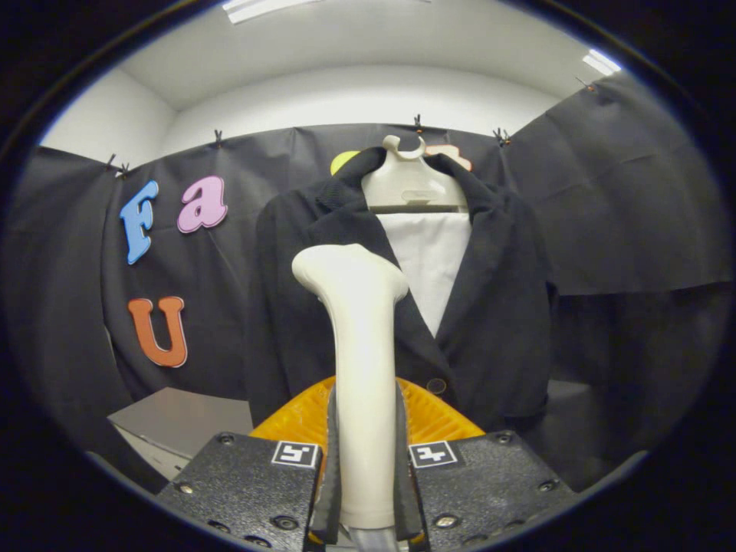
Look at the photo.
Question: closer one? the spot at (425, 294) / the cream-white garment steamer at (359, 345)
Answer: cream-white garment steamer at (359, 345)

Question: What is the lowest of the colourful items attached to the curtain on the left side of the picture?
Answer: An orange letter U

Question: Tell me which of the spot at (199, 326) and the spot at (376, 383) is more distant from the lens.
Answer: spot at (199, 326)

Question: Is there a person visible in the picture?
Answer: No, there is not.

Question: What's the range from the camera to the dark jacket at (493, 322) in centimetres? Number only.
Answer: 26.0

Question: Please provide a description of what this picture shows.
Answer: A gripper holds a cream-white handheld device in front of a dark jacket on a pale hanger, with black curtains and colourful decorations behind it.

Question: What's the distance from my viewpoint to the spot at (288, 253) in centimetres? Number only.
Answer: 25.6

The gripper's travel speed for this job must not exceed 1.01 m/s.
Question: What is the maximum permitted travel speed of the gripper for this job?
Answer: 1.01 m/s

